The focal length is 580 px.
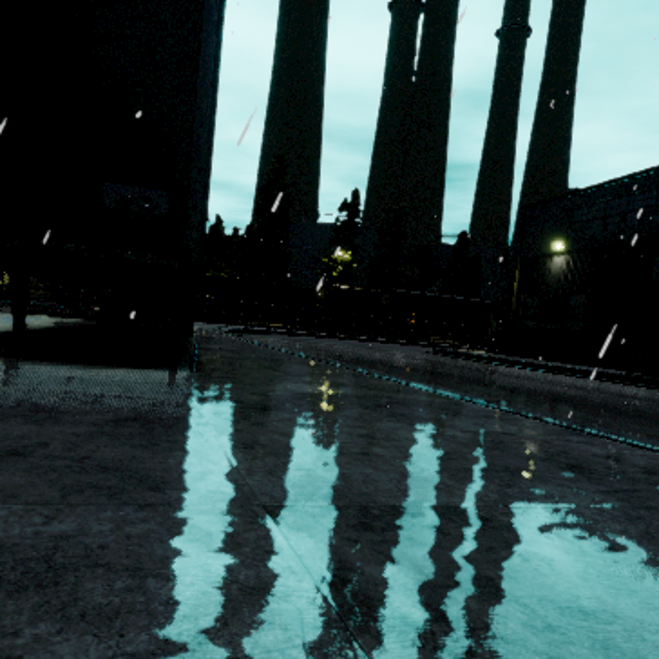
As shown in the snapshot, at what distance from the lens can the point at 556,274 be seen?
2870 centimetres

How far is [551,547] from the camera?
4.93 feet

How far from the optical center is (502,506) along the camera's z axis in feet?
6.08

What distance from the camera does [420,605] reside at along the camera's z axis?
3.55 feet

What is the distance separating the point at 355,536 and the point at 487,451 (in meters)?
1.54

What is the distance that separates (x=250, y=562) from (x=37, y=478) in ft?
2.57

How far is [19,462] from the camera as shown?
173 centimetres

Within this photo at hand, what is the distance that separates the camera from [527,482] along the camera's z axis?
2226mm

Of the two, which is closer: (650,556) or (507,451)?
(650,556)

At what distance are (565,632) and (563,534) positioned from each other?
0.62 metres

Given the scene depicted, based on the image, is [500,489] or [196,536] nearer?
[196,536]

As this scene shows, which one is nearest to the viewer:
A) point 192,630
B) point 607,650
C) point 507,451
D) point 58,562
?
point 192,630

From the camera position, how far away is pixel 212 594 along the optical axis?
102cm

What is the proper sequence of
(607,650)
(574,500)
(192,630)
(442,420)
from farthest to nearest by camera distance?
1. (442,420)
2. (574,500)
3. (607,650)
4. (192,630)

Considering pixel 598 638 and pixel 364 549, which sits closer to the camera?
pixel 598 638

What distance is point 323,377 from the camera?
604 cm

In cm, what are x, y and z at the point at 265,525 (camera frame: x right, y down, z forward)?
(-16, 50, 142)

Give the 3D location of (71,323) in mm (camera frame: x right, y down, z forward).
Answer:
(-6665, -80, 14623)

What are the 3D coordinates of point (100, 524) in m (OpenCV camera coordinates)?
(-0.54, 0.46, 1.30)

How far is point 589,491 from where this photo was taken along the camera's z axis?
2.19 metres

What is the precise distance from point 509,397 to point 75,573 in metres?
8.70

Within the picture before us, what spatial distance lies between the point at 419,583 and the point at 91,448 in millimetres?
1336

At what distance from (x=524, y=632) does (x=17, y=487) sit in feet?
4.23
